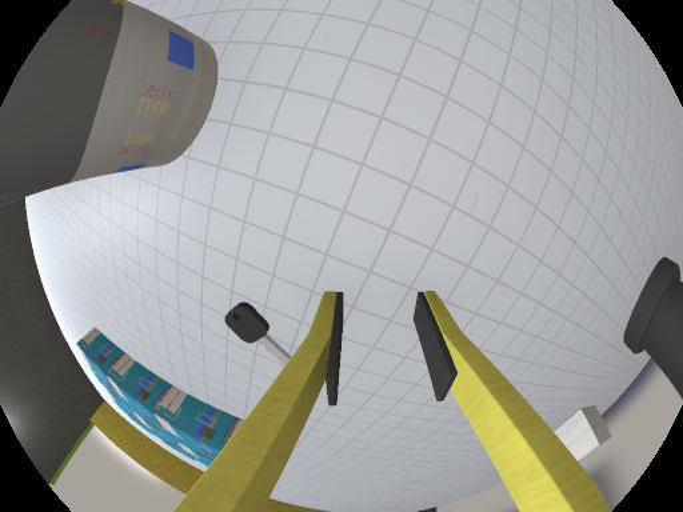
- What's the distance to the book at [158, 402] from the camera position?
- 124 millimeters.
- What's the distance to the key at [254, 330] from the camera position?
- 96 millimeters.
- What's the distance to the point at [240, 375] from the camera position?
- 117 millimeters.
